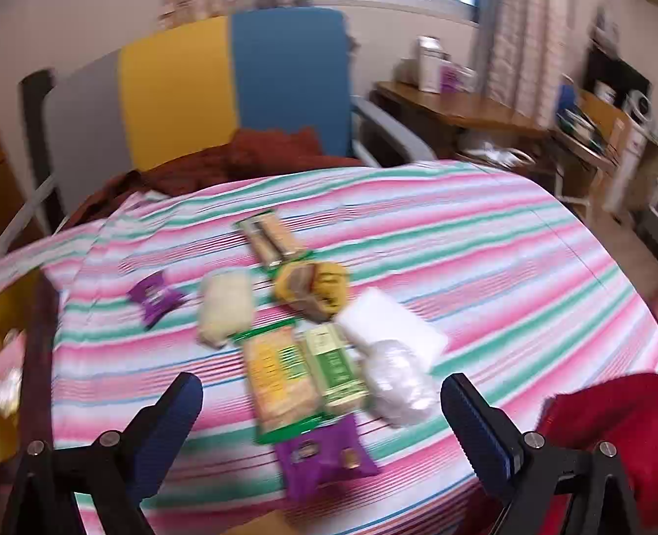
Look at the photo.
What's the depth to the yellow-green snack pack seen at <281, 381>? Approximately 0.233 meters.
From where this photo was taken, how far away is the point at <328, 283>? That's 0.304 meters.
Does the camera see the point at <244, 67> from a shorter distance than the white packet seen at <391, 324>? Reply YES or NO. NO
Distance of the green box from the lens? The depth is 0.239 meters.
Does the photo show a purple sachet? Reply YES or NO. YES
